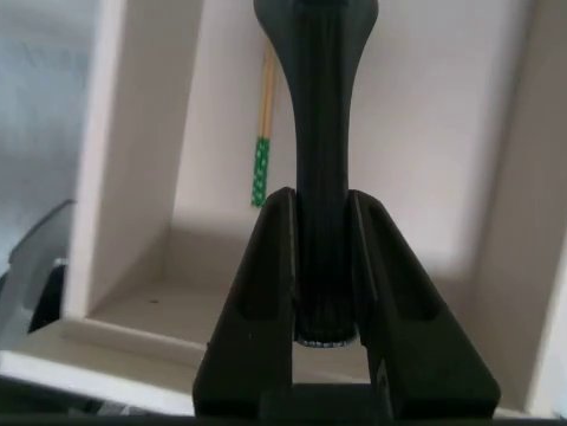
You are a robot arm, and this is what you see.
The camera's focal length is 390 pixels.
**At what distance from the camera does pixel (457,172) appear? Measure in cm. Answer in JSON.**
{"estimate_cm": 40.1}

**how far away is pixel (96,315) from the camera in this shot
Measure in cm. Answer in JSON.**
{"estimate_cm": 31.3}

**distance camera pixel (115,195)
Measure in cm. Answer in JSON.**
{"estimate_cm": 31.8}

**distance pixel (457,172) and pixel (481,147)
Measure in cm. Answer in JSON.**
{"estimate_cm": 3.5}

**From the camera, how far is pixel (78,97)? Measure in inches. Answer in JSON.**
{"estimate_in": 35.3}

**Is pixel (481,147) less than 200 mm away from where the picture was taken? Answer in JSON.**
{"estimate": false}

